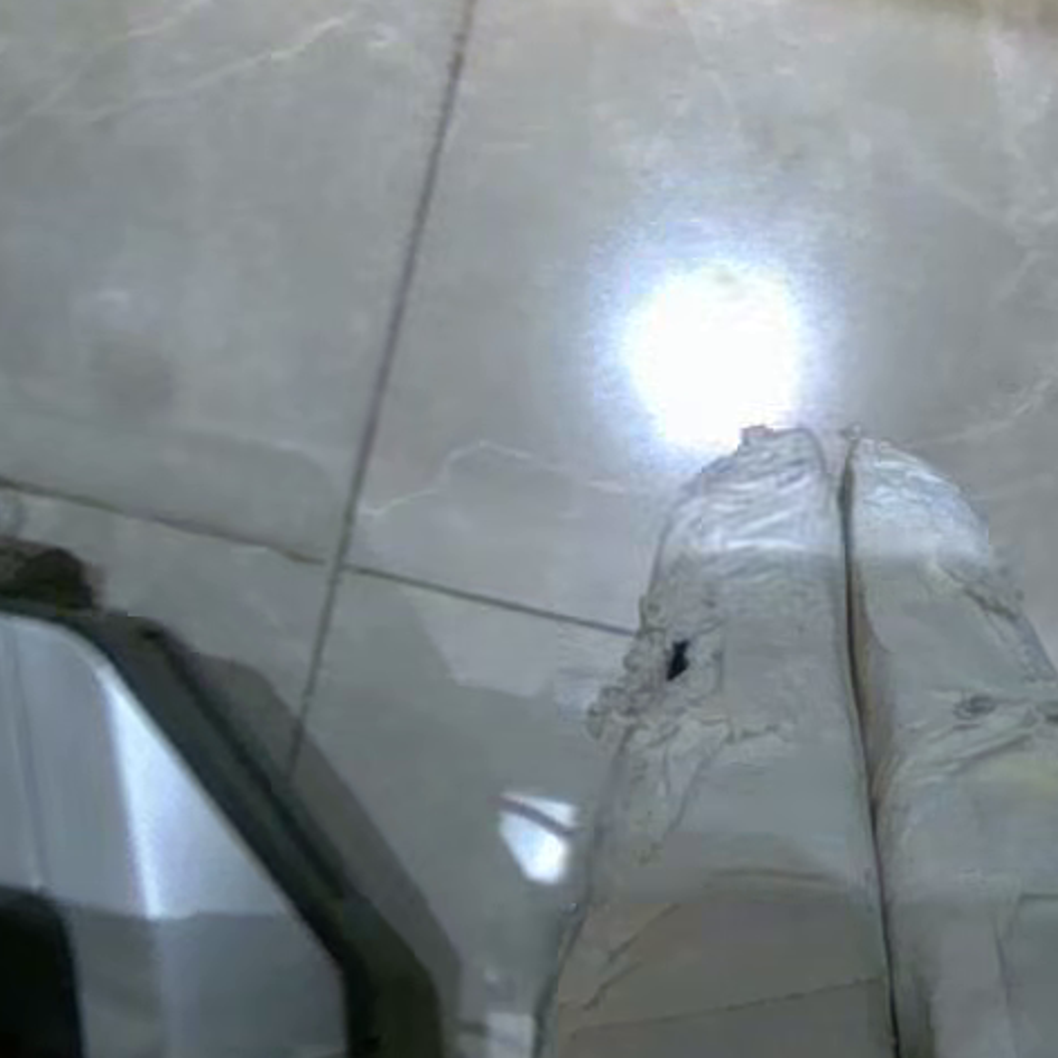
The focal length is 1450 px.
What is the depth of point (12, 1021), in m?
0.47
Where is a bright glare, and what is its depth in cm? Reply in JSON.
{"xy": [716, 323], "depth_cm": 71.0}
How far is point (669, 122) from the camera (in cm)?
70.7
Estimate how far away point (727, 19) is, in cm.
70.7
